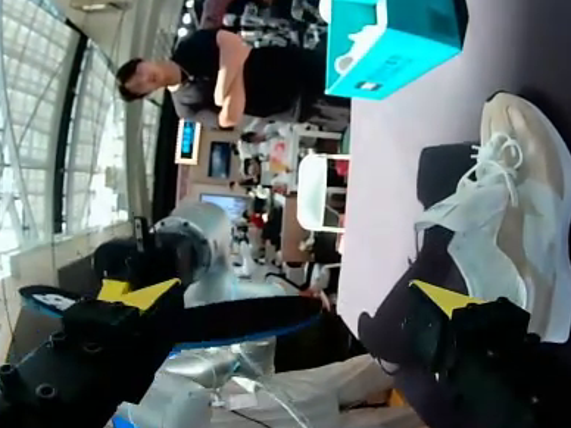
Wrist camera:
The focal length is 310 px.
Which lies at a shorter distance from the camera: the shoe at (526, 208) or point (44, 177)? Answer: The shoe at (526, 208)
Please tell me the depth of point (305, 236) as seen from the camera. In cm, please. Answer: 277 centimetres
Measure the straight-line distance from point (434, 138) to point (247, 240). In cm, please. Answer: 276 centimetres
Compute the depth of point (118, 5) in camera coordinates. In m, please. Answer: 4.59 metres
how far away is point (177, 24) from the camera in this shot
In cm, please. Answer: 535 centimetres
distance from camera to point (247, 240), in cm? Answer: 314 centimetres
